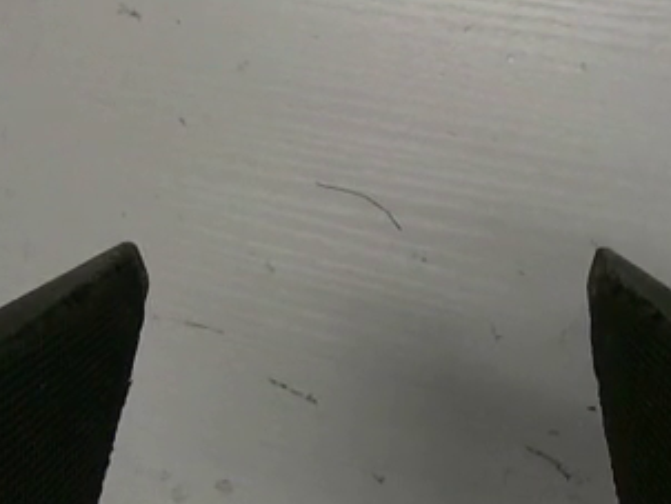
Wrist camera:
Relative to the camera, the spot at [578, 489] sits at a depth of 25.8 centimeters.
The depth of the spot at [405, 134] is 25.1 centimeters.
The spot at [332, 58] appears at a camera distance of 25.2 centimeters.
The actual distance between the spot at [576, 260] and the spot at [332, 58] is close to 9.2 centimeters.
